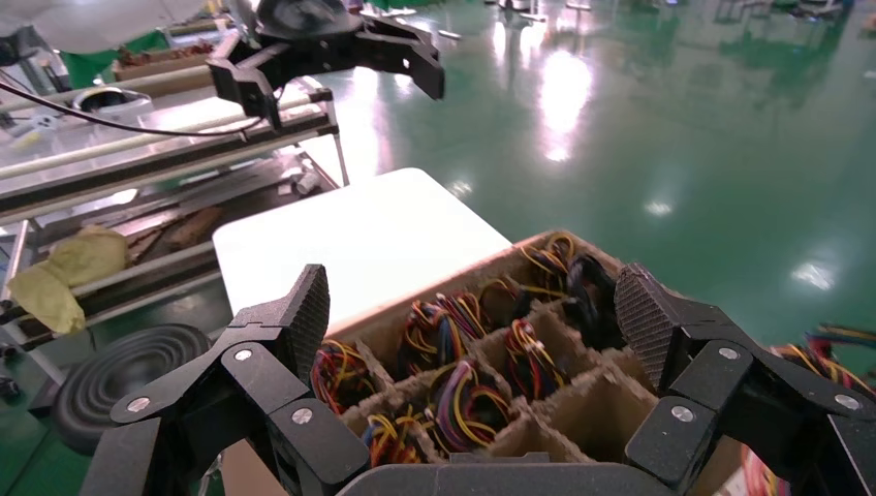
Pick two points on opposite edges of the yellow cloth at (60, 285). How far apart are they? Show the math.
Actual span ≈ 31.4 cm
Edges: (36, 318), (105, 229)
Apparent span = √((105 − 36)² + (318 − 229)²) = 113 px
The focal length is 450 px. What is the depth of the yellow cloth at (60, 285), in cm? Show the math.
Depth = focal length × actual span ÷ apparent span = 450 × 31.4 ÷ 113 = 125.0 cm
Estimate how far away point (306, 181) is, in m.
1.900
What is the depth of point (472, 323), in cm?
47.3
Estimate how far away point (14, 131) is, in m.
1.370
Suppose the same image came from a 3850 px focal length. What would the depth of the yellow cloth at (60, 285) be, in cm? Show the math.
Depth = focal length × actual span ÷ apparent span = 3850 × 31.4 ÷ 113 = 1069.8 cm
